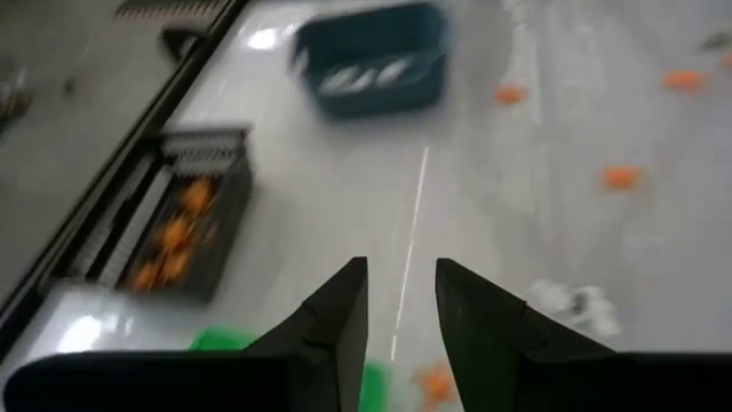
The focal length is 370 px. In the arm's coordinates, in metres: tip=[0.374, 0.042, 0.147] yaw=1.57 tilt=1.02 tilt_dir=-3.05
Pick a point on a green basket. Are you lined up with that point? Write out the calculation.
Green basket: pixel (217, 338)
Going straight down, the gripper lands at: (423, 388)
Offset right in the image ≈ -0.110 m
Offset up in the image ≈ 0.017 m
Image right, in the arm's axes = (cos(yaw), sin(yaw)) = (cos(1.57), sin(1.57)) = (0.001, 1.000)
Image up, in the arm's axes = (-sin(yaw), cos(yaw)) = (-1.000, 0.001)
Move = offset right × image right + offset up × image up = -0.110 × (0.001, 1.000) + 0.017 × (-1.000, 0.001) = (-0.017, -0.110) m
Goal = tip + move = (0.374, 0.042) + (-0.017, -0.110) = (0.357, -0.068) m
Length of the move = √((-0.017)² + (-0.110)²) = 0.111 m
Lined up (within 0.02 m)? 0.111 ≥ 0.02, so no
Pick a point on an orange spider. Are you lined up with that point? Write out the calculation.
Orange spider: pixel (436, 381)
Going straight down, the gripper lands at: (423, 388)
Offset right in the image ≈ 0.008 m
Offset up in the image ≈ 0.003 m
Image right, in the arm's axes = (cos(yaw), sin(yaw)) = (cos(1.57), sin(1.57)) = (0.001, 1.000)
Image up, in the arm's axes = (-sin(yaw), cos(yaw)) = (-1.000, 0.001)
Move = offset right × image right + offset up × image up = 0.008 × (0.001, 1.000) + 0.003 × (-1.000, 0.001) = (-0.003, 0.008) m
Goal = tip + move = (0.374, 0.042) + (-0.003, 0.008) = (0.371, 0.050) m
Length of the move = √((-0.003)² + 0.008²) = 0.009 m
Lined up (within 0.02 m)? 0.009 < 0.02, so yes
